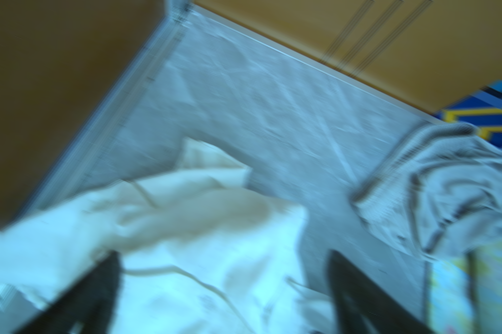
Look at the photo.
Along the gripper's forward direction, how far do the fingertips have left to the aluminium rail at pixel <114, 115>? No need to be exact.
around 26 cm
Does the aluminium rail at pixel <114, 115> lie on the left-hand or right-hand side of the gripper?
left
